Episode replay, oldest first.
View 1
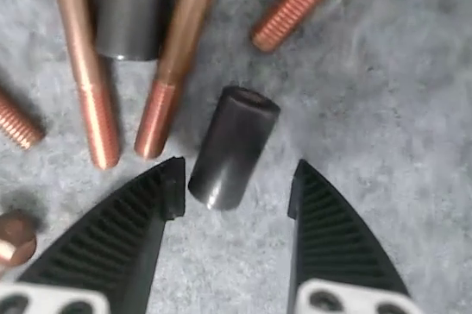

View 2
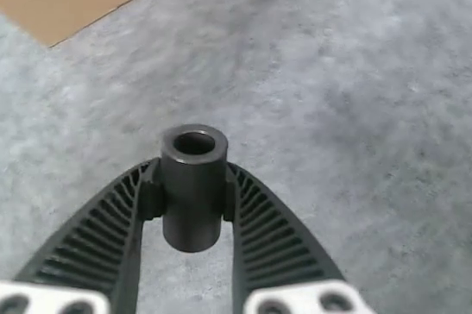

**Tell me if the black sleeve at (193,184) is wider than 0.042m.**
Nope

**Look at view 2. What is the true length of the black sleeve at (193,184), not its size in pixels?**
0.042m

